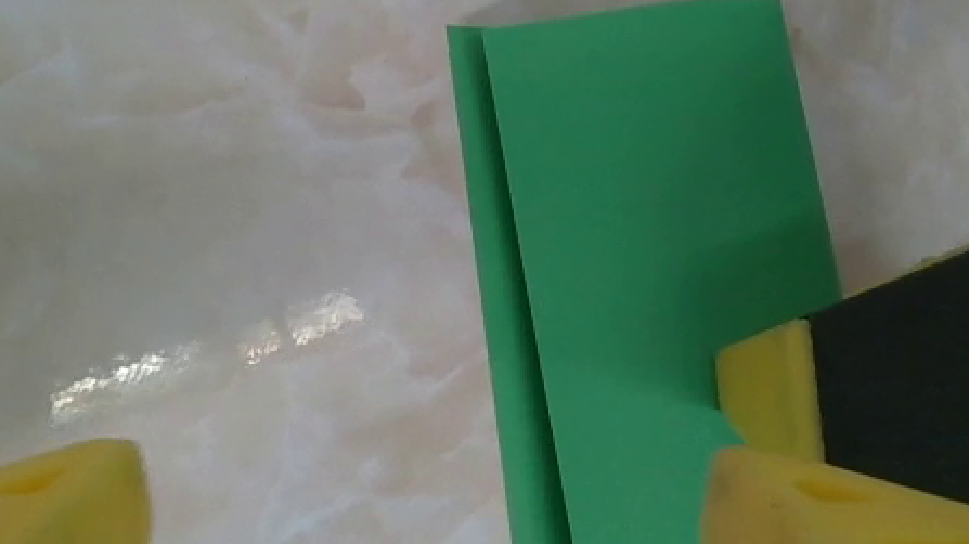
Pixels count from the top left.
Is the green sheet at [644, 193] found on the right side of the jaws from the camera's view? yes
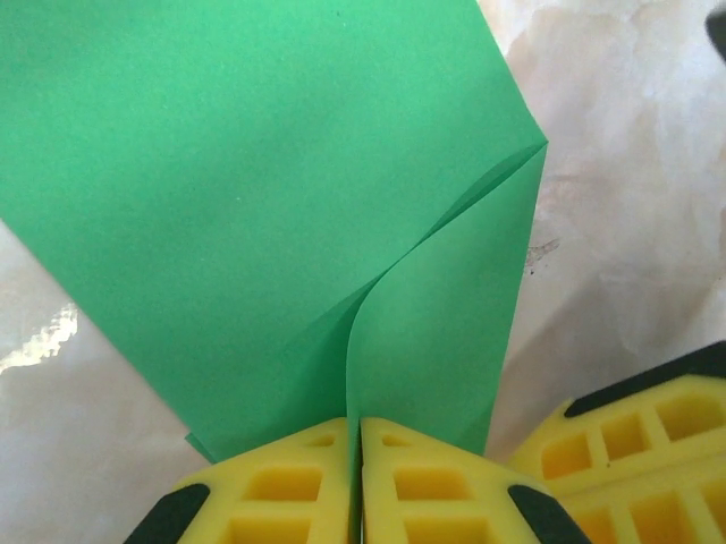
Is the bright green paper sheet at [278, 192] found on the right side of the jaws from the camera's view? no
